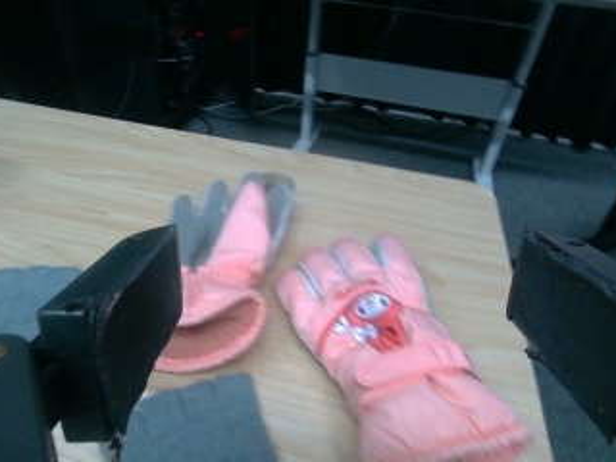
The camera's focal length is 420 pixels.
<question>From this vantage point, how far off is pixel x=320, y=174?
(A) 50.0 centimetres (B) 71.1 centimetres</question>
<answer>A</answer>
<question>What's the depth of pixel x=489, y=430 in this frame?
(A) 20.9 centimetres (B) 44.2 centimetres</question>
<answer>A</answer>
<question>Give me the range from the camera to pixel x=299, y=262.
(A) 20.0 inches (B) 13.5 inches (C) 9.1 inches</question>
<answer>B</answer>
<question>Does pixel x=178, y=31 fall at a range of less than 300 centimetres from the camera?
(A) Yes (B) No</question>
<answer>A</answer>
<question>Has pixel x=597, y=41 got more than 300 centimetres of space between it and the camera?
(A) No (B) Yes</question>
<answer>A</answer>
